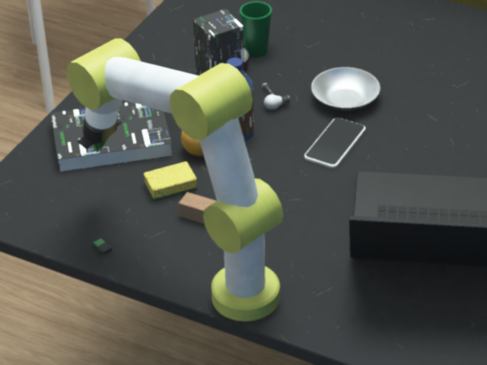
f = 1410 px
Seen from the camera, the spot at pixel x=424, y=249 lies at a depth of two hundred forty-five centimetres.
Seen from the camera, the cup at x=256, y=27 lies at a depth of two hundred ninety-eight centimetres.
The phone at x=335, y=143 and the spot at pixel x=230, y=310 differ in depth, and the closer of them is the spot at pixel x=230, y=310.
From where the picture was taken, the bulb at x=275, y=101 is about two hundred eighty-seven centimetres away.
